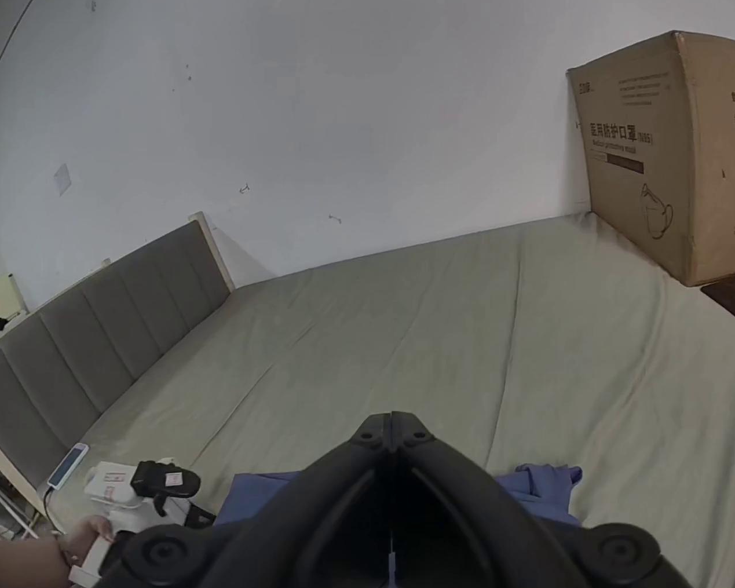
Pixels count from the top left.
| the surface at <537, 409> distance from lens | 383 millimeters |
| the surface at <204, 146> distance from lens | 1168 millimeters |
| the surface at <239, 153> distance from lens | 1153 millimeters |
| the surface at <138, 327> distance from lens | 934 millimeters |
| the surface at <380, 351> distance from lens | 634 millimeters |
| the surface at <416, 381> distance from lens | 522 millimeters |
